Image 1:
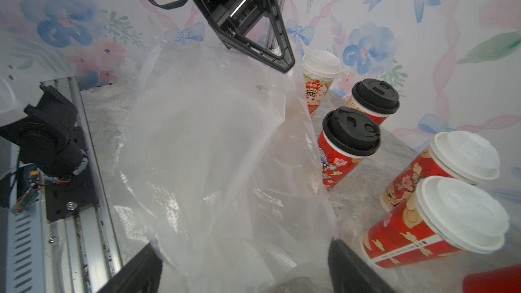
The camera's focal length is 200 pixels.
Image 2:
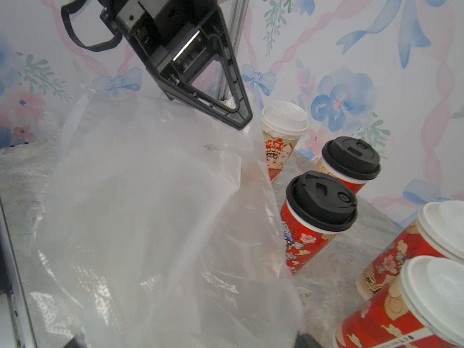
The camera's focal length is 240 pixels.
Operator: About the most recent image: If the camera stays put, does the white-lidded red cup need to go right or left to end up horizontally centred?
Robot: left
